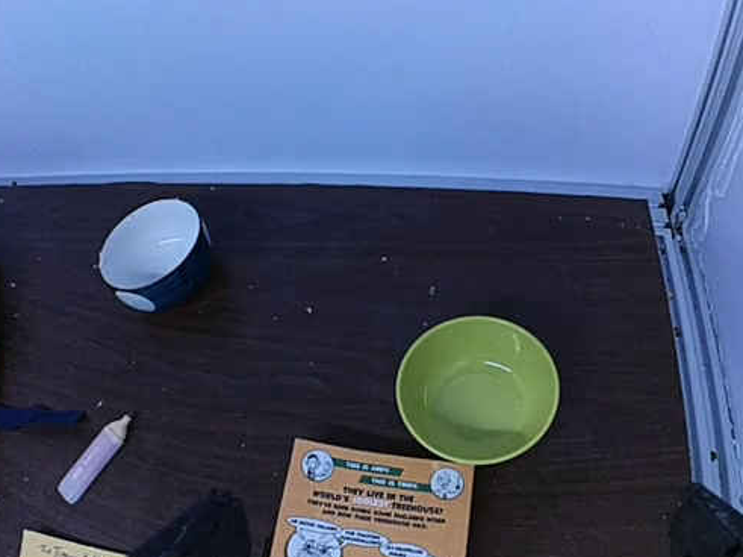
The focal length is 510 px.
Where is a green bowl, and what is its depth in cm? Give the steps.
Location: (477, 389)
Edges: (395, 391), (559, 391)
Span in pixels = 559 - 395 = 164 px
Real span ≈ 11.4 cm
Depth = focal length · real span / span in pixels = 510 · 11.4 / 164 = 35.5 cm
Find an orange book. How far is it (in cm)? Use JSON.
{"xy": [373, 533], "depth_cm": 30.5}
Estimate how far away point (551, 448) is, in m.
0.364
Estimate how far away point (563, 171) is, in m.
0.544
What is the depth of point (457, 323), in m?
0.379
